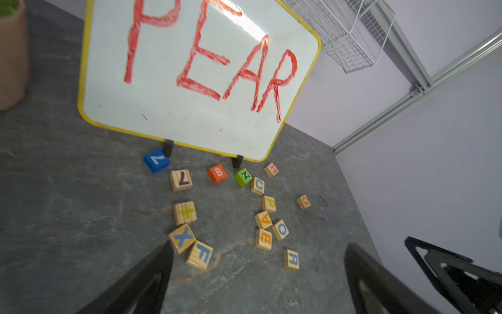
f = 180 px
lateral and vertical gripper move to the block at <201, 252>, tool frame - left: 0.08 metres, down: 0.16 metres
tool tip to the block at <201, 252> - 0.21 metres
